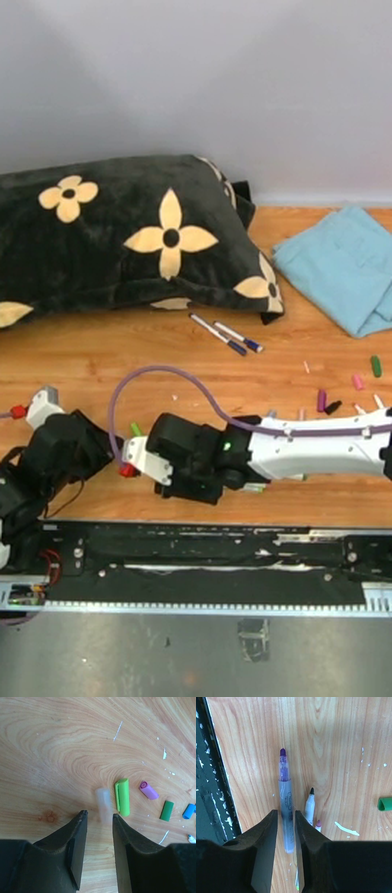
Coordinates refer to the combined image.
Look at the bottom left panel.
What's the length of the vector from the dark green cap near 167,811 to the purple cap near 148,790? Answer in a sentence.
=> They're about 6.8 centimeters apart.
I want to know how far the light green cap near 121,796 is from the camera. Answer in a sentence.
=> The camera is 17.1 centimeters from the light green cap near 121,796.
Work out whether the purple cap near 148,790 or the dark green cap near 167,811 is the more distant one. Answer in a sentence.
=> That's the dark green cap.
